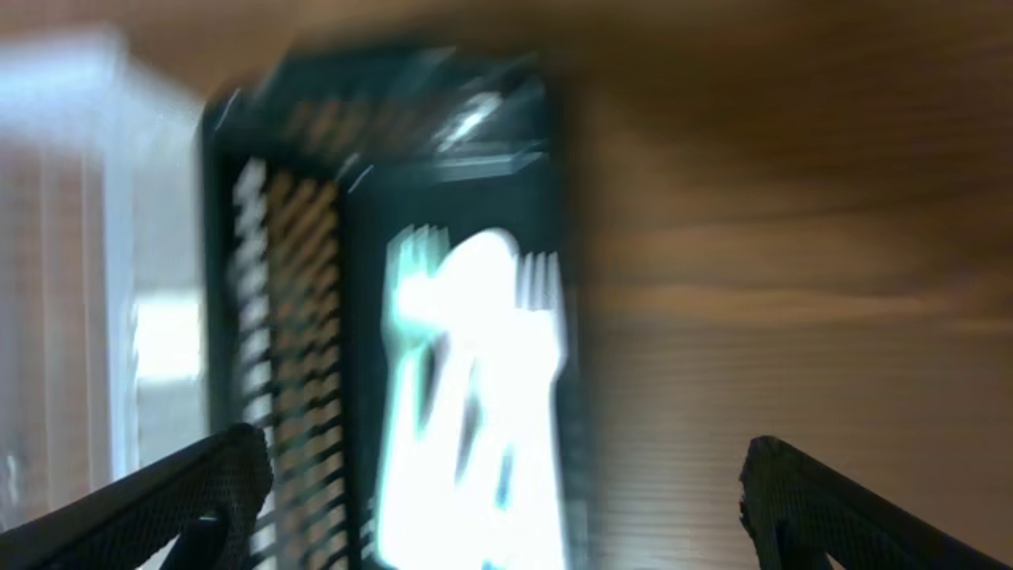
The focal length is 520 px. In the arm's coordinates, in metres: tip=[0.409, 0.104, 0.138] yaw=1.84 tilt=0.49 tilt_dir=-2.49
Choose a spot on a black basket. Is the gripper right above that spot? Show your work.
Black basket: at (339, 165)
Going straight down, the gripper lands at: (565, 365)
Error right in the picture ~ -0.100 m
Error up in the picture ~ 0.092 m
Picture right, in the arm's axes = (cos(yaw), sin(yaw)) = (cos(1.84), sin(1.84)) = (-0.266, 0.964)
Picture up, in the arm's axes = (-sin(yaw), cos(yaw)) = (-0.964, -0.266)
Move = error right * picture right + error up * picture up = -0.100 * (-0.266, 0.964) + 0.092 * (-0.964, -0.266) = (-0.062, -0.121) m
Target = tip + move = (0.409, 0.104) + (-0.062, -0.121) = (0.347, -0.017) m
Distance to move = sqrt((-0.062)**2 + (-0.121)**2) = 0.136 m
Lined up (within 0.02 m)? 0.136 >= 0.02, so no
